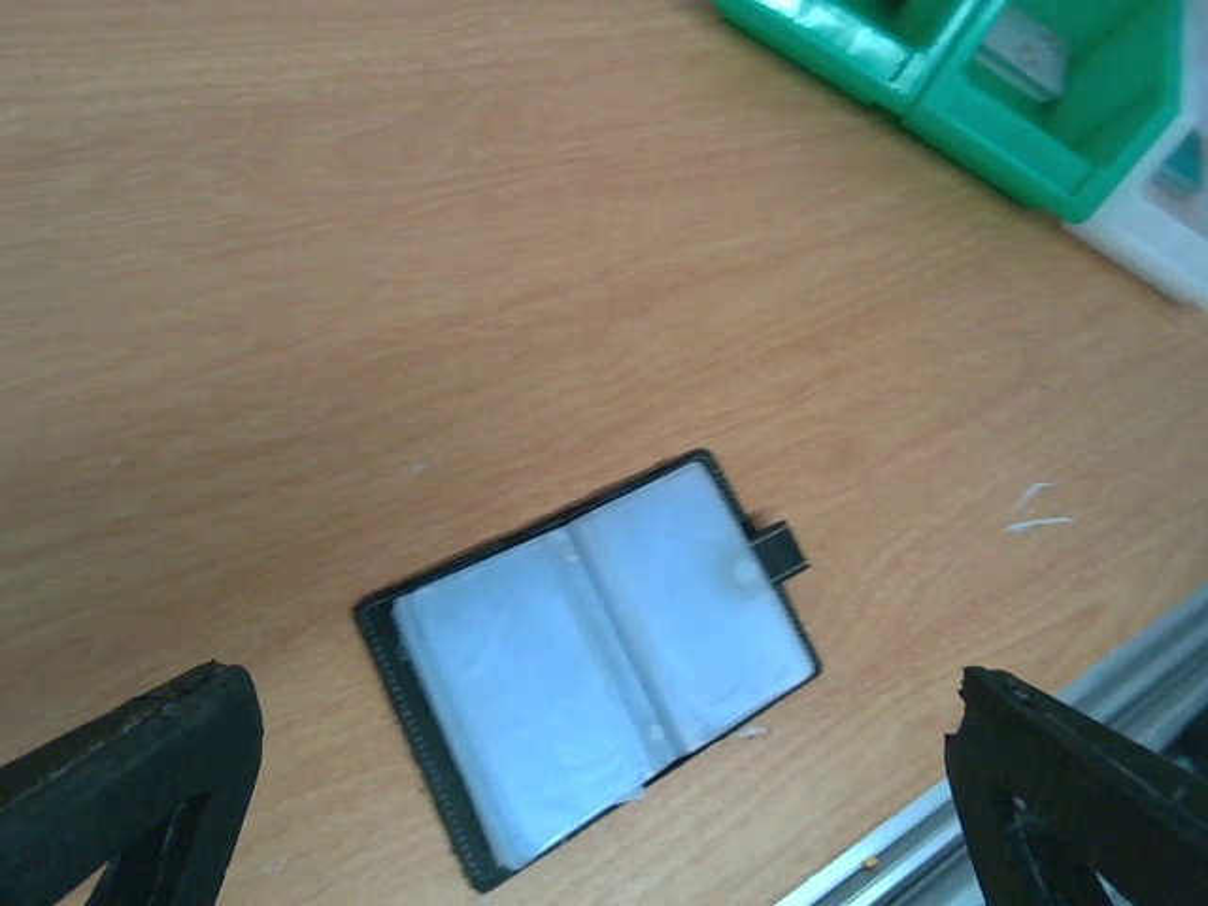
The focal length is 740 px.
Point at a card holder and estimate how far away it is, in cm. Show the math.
Location: (559, 661)
Edge pixels: (411, 750), (778, 585)
Apparent size = sqrt((778 - 411)^2 + (750 - 585)^2) = 402 px
Real size: about 14.8 cm
Depth = focal length * real size / apparent size = 740 * 14.8 / 402 = 27.2 cm
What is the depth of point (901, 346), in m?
0.373
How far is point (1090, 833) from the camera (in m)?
0.067
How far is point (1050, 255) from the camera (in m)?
0.433
